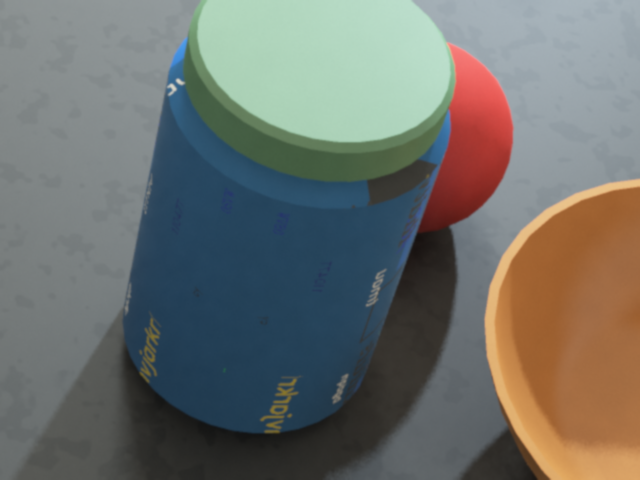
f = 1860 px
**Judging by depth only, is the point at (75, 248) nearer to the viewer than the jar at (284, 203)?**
Nope.

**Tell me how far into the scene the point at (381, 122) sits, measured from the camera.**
48 cm.

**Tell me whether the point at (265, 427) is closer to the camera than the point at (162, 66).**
Yep.

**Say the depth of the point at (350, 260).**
51 cm.

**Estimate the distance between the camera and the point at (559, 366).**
60 cm.

